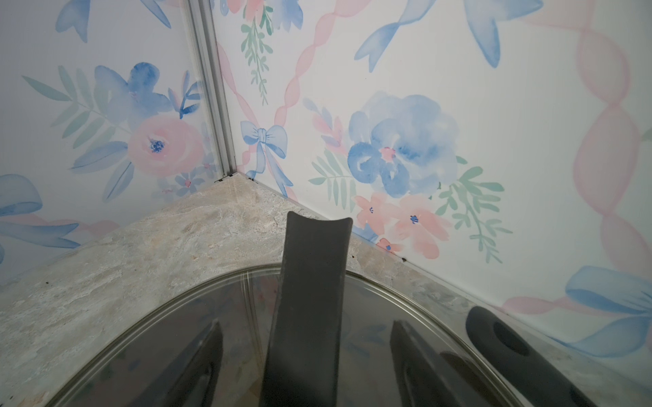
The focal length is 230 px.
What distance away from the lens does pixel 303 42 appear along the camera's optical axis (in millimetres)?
346

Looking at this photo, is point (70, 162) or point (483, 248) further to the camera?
point (70, 162)

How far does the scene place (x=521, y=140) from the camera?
242 mm

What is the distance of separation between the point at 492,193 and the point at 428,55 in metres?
0.17

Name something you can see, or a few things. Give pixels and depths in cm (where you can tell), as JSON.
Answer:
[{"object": "glass", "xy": [370, 310]}, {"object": "handle", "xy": [310, 281], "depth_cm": 11.7}]

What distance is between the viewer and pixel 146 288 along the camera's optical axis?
0.31 m

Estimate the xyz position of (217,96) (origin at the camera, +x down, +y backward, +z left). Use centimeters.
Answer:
(-22.0, -49.8, 20.5)

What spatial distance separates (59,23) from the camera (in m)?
0.31

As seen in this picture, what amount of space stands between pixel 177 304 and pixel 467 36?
36.8 centimetres

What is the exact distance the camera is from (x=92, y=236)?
1.410ft

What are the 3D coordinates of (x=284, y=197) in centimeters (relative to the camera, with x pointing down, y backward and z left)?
(-1.4, -51.4, 6.2)

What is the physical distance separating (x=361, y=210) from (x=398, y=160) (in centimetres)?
11.0

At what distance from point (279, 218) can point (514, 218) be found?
342 millimetres

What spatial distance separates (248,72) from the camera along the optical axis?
439 mm

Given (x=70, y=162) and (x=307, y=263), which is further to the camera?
(x=70, y=162)

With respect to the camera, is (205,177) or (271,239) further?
(205,177)

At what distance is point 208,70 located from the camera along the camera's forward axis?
469mm

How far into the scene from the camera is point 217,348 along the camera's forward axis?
8.5 cm
